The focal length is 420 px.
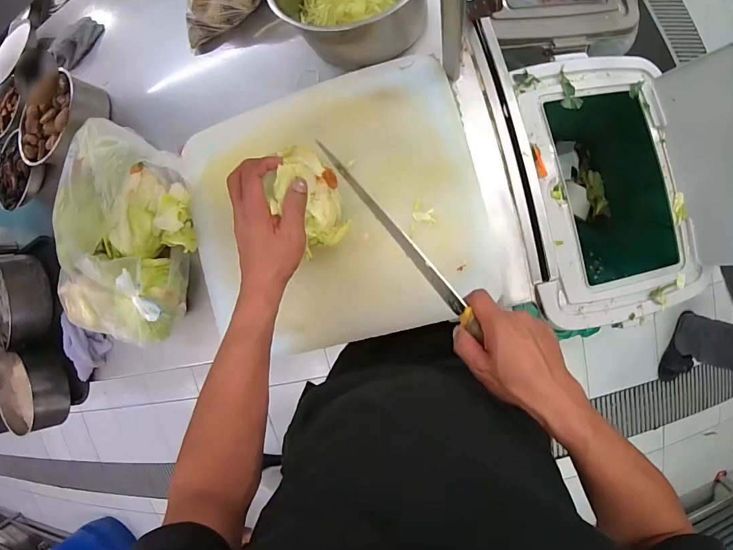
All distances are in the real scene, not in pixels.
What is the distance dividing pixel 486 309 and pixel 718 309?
150.3 cm

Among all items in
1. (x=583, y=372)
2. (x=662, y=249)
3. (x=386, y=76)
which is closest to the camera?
(x=386, y=76)

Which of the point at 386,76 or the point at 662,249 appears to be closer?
the point at 386,76

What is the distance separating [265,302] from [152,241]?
26.4cm

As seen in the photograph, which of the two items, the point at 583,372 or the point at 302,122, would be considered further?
the point at 583,372

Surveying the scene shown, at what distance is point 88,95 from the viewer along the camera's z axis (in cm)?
54.5

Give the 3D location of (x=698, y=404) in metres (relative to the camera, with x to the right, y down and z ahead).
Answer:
(1.330, 0.508, 1.207)

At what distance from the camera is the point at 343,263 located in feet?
1.724

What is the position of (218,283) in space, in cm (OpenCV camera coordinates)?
(-21.4, 1.1, 57.1)

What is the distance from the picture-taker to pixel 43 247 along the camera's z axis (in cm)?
66.0

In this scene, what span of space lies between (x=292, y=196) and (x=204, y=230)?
224 millimetres

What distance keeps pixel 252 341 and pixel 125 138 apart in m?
0.361

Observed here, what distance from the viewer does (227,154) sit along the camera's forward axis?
541mm

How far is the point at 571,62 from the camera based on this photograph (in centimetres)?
62.2

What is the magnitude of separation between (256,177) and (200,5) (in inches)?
13.52

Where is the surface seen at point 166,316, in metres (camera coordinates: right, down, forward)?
(-0.281, 0.055, 0.534)

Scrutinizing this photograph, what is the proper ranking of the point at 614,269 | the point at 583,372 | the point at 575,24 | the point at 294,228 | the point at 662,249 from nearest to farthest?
the point at 294,228
the point at 575,24
the point at 662,249
the point at 614,269
the point at 583,372

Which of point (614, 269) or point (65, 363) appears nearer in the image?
point (65, 363)

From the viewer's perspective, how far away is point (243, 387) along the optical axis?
1.277 feet

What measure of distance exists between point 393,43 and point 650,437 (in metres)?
1.592

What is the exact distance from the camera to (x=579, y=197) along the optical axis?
100.6 cm

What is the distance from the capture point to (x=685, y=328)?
1.083 m

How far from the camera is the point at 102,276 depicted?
1.543 ft
